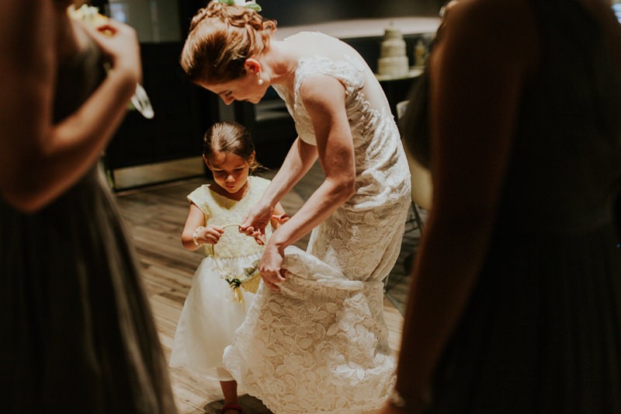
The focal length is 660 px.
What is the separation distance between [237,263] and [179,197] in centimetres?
418

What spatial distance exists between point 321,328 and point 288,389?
0.81 ft

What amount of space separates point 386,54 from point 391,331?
5.36m

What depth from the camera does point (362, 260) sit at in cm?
215

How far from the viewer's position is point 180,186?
23.6ft

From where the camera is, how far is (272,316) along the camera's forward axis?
2170mm

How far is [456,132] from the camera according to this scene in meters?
0.79

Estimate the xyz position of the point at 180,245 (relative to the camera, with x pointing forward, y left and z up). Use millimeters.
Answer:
(5031, 987, -289)

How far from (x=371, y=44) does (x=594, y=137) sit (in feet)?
25.9

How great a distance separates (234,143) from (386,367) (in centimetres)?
101

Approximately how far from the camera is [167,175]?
781 cm

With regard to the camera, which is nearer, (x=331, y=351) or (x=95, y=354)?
(x=95, y=354)

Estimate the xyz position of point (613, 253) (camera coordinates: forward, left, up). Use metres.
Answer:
(0.92, -0.42, -0.06)

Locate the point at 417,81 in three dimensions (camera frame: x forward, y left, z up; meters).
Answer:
(0.97, -0.16, 0.18)

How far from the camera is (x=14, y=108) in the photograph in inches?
31.4

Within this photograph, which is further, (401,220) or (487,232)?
(401,220)

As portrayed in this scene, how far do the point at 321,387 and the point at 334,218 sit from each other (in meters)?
0.56

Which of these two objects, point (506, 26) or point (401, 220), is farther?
point (401, 220)

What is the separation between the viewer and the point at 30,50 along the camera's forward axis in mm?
807

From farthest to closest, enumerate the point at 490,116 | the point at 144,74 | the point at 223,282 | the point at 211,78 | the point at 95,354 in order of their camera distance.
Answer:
1. the point at 144,74
2. the point at 223,282
3. the point at 211,78
4. the point at 95,354
5. the point at 490,116

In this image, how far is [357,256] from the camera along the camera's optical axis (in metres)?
2.14

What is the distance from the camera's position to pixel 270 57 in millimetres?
2014

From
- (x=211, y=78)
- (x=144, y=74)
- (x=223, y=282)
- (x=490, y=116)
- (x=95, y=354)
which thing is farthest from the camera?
(x=144, y=74)
